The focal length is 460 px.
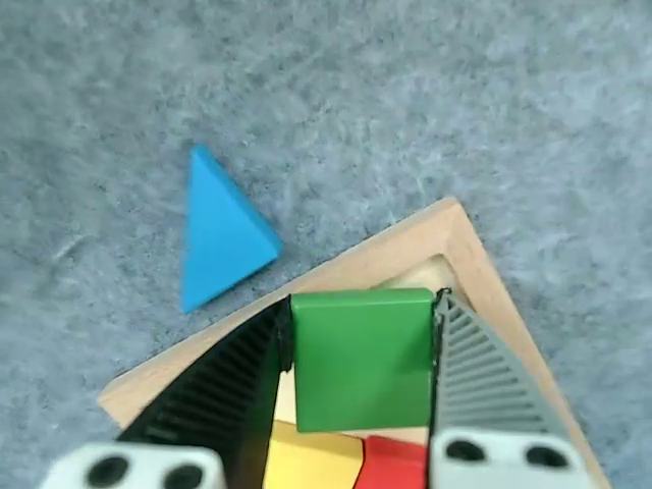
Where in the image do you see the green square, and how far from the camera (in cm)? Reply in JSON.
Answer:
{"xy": [359, 357], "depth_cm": 12.0}

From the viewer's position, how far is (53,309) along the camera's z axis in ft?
0.451

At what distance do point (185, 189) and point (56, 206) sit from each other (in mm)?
36

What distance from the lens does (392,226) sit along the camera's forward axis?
122 millimetres

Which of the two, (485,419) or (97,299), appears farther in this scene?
(97,299)

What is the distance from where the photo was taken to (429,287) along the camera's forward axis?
0.125 metres

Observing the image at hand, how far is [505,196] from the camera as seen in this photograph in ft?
0.396

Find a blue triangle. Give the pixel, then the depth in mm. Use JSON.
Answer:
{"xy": [219, 229], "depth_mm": 118}

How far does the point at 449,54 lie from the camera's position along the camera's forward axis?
0.108 m

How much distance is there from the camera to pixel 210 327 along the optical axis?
137mm

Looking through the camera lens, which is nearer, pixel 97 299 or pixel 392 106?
pixel 392 106

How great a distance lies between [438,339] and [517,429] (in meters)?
0.031

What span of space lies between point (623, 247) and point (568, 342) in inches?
1.27

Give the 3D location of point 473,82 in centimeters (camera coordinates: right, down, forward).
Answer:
(3.5, -3.9, 11.0)

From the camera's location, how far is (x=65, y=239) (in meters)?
0.129

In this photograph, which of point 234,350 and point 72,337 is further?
point 72,337

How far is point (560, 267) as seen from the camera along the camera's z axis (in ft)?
0.420

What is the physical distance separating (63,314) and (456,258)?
0.377ft

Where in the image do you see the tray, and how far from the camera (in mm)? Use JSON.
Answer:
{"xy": [479, 256], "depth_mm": 118}

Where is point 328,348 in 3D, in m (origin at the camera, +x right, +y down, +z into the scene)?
(0.001, 0.027, 0.119)
